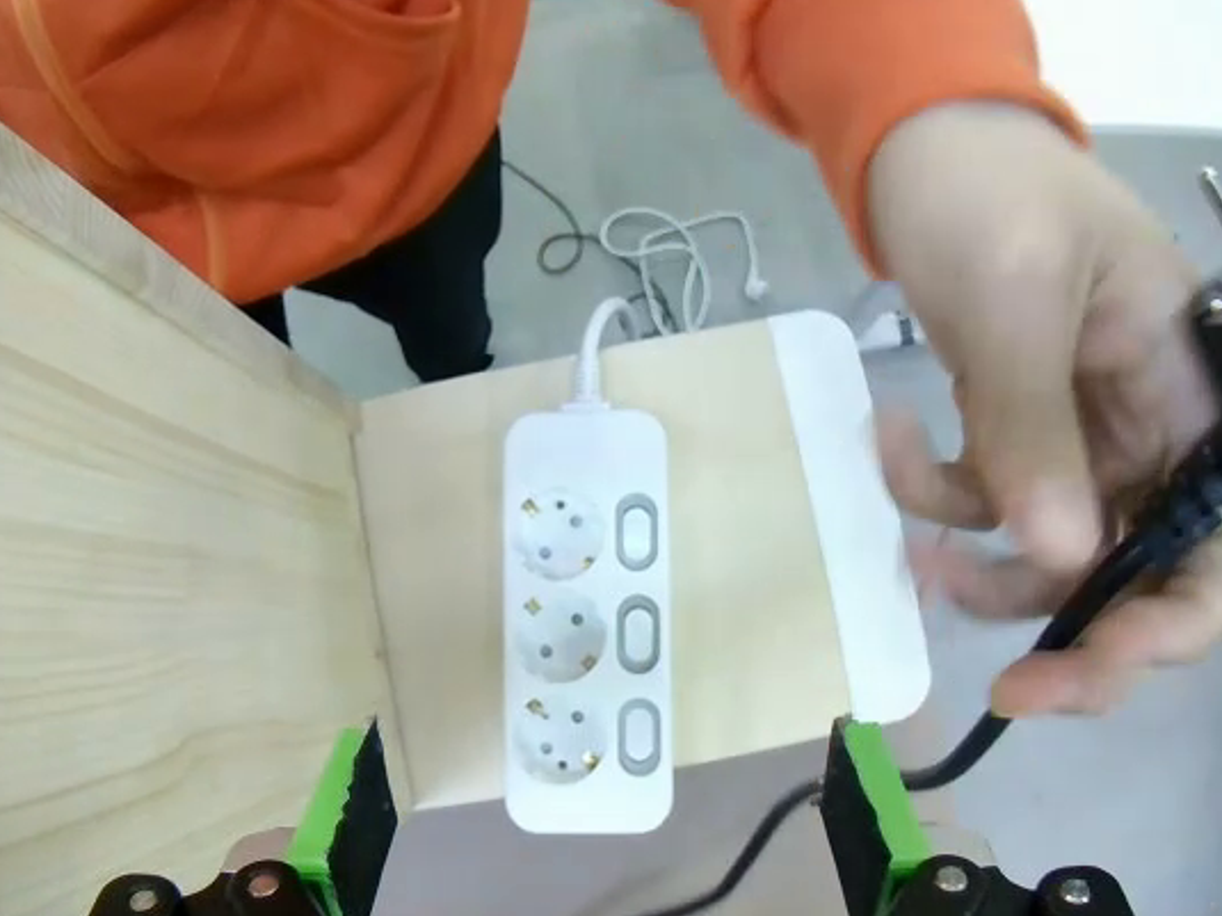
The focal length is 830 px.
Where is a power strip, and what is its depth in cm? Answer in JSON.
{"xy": [585, 471], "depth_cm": 34.1}
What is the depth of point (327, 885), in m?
0.095
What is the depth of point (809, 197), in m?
1.427
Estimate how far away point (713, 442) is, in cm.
38.2
